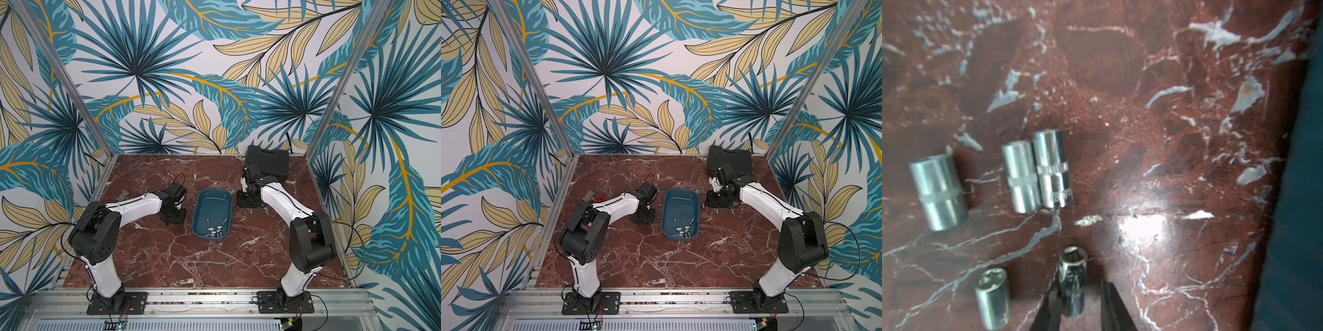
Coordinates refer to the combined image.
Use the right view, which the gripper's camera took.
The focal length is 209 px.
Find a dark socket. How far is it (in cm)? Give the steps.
Location: (1072, 284)
Edges: (1069, 316), (1073, 246)
Size in the image = √((1073 − 1069)² + (316 − 246)²) = 70 px
Physical size ≈ 2.9 cm
Distance from the camera = focal length × physical size / size in the image = 209 × 2.9 / 70 = 8.7 cm
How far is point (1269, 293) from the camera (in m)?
0.091
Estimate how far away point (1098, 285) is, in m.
0.099
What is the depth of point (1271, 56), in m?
0.079
